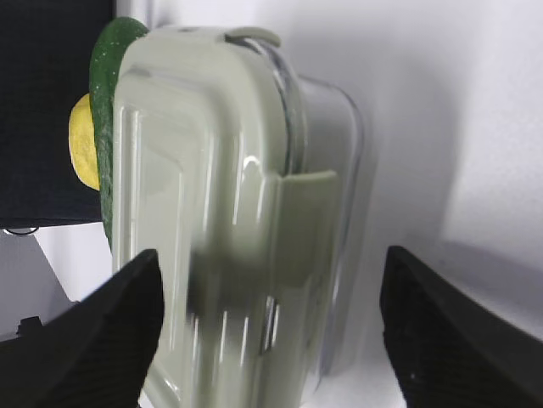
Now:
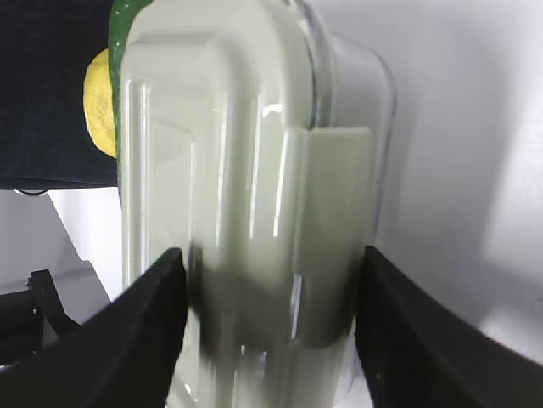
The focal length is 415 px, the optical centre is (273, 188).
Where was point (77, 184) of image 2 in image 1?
[65, 220]
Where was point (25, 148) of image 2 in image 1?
[14, 189]
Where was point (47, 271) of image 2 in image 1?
[37, 318]
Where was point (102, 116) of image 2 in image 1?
[85, 153]
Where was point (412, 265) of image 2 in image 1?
[358, 255]
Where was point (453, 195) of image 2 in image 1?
[382, 190]
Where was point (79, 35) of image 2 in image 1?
[63, 83]
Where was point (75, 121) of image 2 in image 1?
[61, 161]
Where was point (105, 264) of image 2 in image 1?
hidden
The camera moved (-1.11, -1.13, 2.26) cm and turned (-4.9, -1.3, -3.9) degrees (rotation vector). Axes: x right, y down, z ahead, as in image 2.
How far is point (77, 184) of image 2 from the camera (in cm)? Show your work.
In image 1: (65, 220)
Lens distortion: small
Without the rotation = (65, 220) rotated by (4.9, 1.3, 3.9) degrees = (76, 171)
Disparity in y = 171 - 184 = -13 px
Pixels from centre = 171 - 188 = -17 px
Depth = (focal length · move down - pixels from centre · move ahead) / disparity = (415 · (-1.13) - (-17) · 2.26) / (-13) = (-468.95 - (-38.42)) / (-13) = -430.53 / (-13) = 33.1 cm
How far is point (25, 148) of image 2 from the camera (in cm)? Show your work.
In image 1: (14, 189)
Lens distortion: small
Without the rotation = (14, 189) rotated by (4.9, 1.3, 3.9) degrees = (27, 136)
Disparity in y = 136 - 148 = -12 px
Pixels from centre = 136 - 188 = -52 px
Depth = (focal length · move down - pixels from centre · move ahead) / disparity = (415 · (-1.13) - (-52) · 2.26) / (-12) = (-468.95 - (-117.52)) / (-12) = -351.43 / (-12) = 29.3 cm
